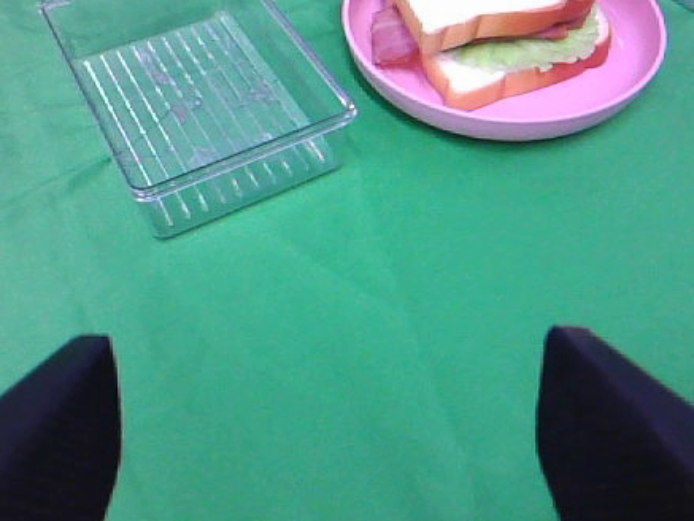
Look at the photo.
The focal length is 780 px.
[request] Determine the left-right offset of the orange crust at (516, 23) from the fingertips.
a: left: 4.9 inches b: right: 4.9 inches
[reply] b
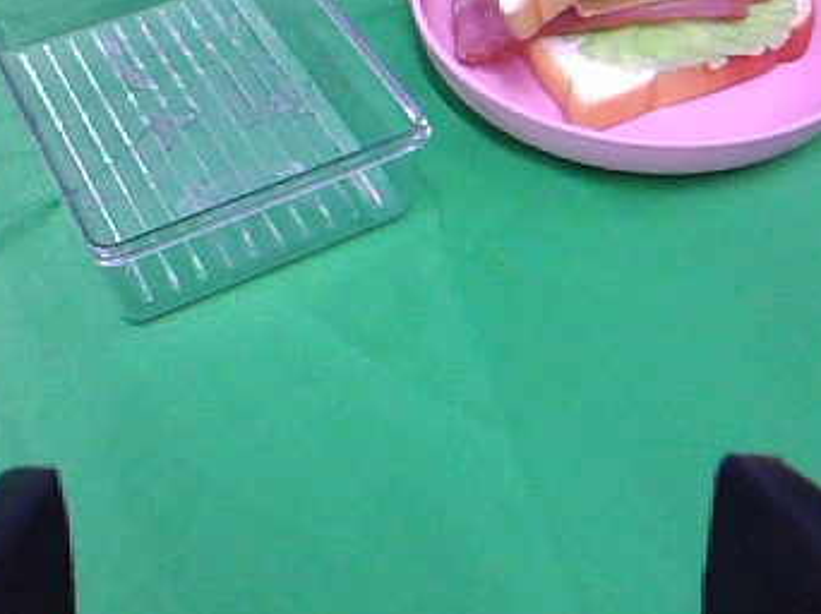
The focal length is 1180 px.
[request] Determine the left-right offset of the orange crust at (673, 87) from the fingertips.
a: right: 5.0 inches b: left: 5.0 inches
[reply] a
